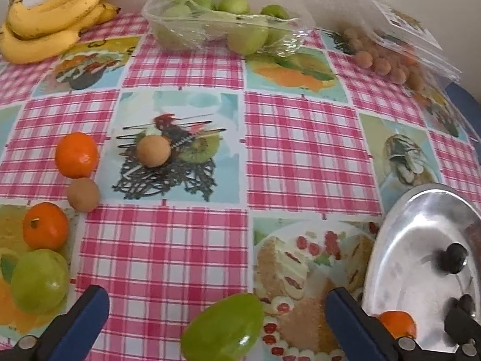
Estimate the distance between the camera and the green apple at x=232, y=3. Measure in cm. Roughly is fine. Just the number.

26

Estimate the distance between the camera and the round brown fruit at x=82, y=192. Measure in cm. Roughly is fine. Just the number.

17

Estimate the distance between the camera and the kiwi at x=201, y=150. Measure in cm. Roughly is fine. Just the number.

21

Estimate the distance between the camera and the large green fruit at x=39, y=284. Measure in cm. Roughly is fine. Just the number.

13

How far apart are the kiwi at x=201, y=150 and the large green fruit at x=39, y=284 in real space, point to point in cm? Roughly is fine. Just the number.

16

Estimate the physical length of the kiwi at x=201, y=150 from the picture. Measure in cm. Roughly is fine. Just the number.

3

